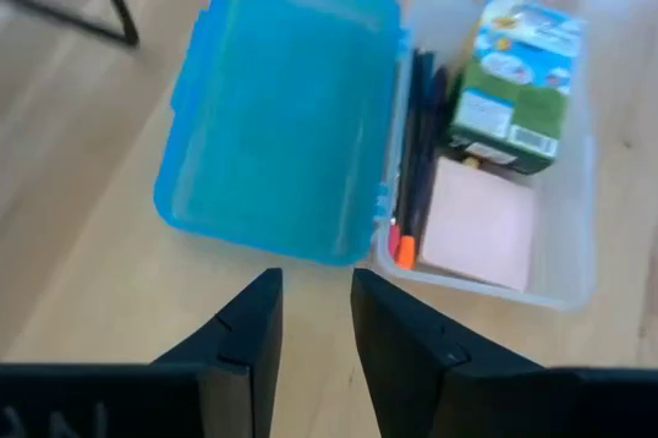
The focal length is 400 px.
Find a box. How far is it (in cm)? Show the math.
Position in the image: (514, 93)
Edge pixels: (463, 72), (568, 97)
Apparent size = √((568 − 463)² + (97 − 72)²) = 108 px
Physical size ≈ 7.4 cm
Distance = focal length × physical size / apparent size = 400 × 7.4 / 108 = 27.4 cm
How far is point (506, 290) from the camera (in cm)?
26.3
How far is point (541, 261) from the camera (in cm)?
27.7
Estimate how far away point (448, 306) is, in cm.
26.5
